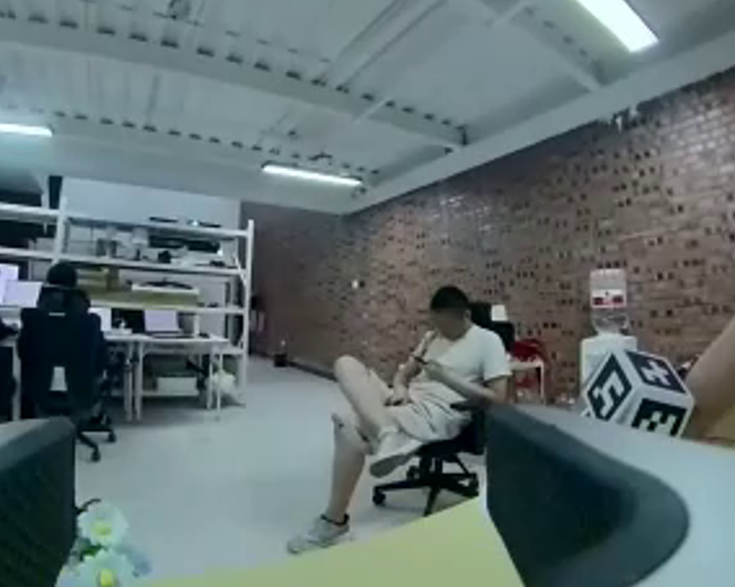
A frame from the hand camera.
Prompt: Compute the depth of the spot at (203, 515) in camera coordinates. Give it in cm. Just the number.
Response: 167.4

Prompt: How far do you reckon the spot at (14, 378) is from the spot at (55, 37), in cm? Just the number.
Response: 227.8

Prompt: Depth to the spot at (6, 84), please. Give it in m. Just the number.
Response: 2.116

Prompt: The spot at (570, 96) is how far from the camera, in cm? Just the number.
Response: 282.9

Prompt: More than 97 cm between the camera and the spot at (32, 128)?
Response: yep

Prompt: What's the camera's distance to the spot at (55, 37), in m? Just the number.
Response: 1.662

